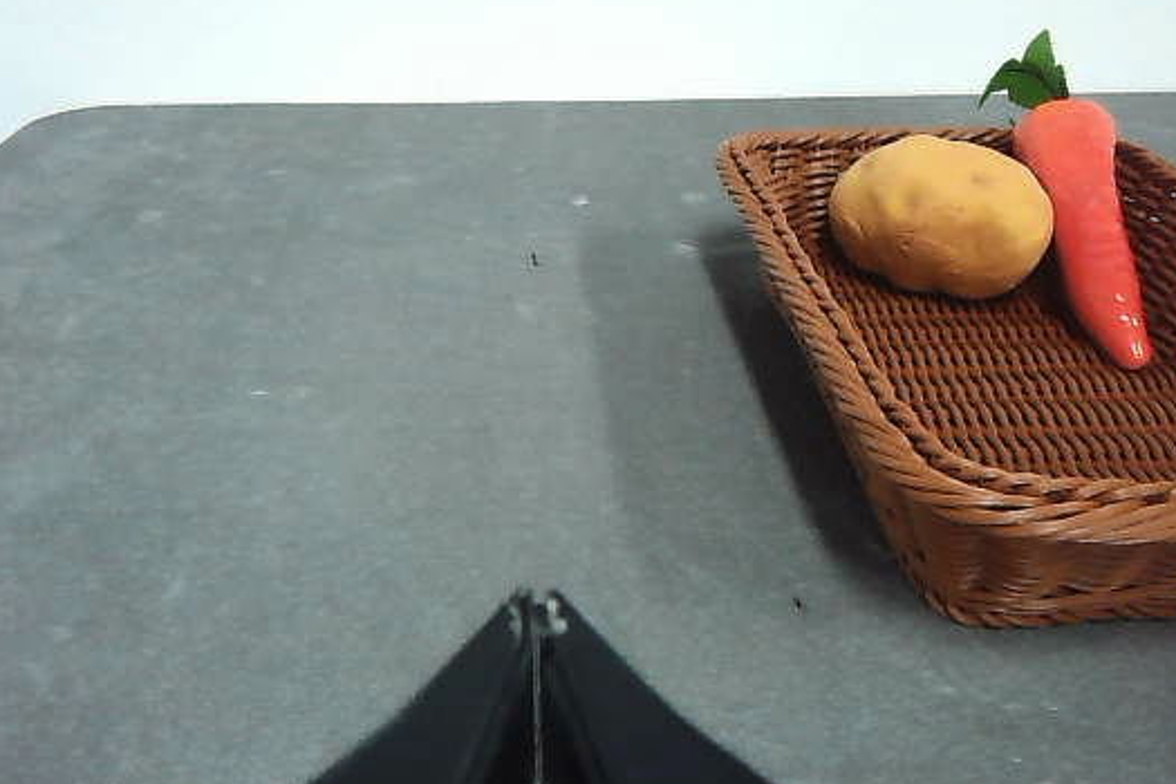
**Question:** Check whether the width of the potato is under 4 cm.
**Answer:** no

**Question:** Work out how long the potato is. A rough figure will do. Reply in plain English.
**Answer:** Best guess, 9 cm.

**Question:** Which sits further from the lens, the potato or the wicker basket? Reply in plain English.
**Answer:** It's the potato.

